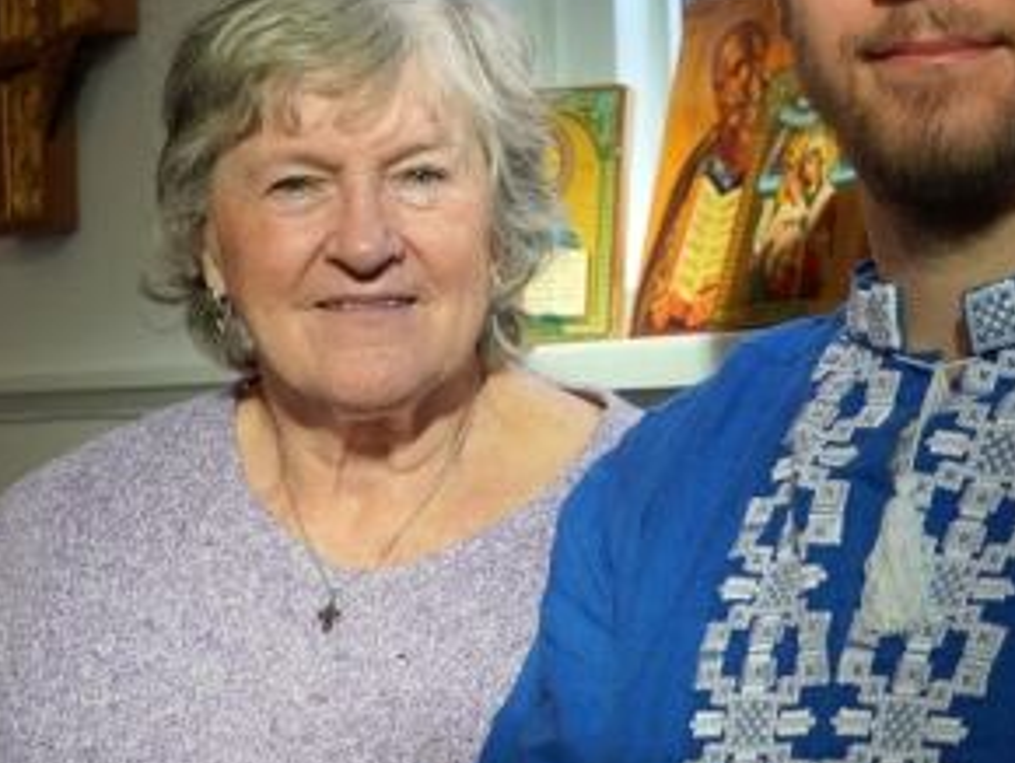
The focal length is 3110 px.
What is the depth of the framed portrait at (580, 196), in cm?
311.5
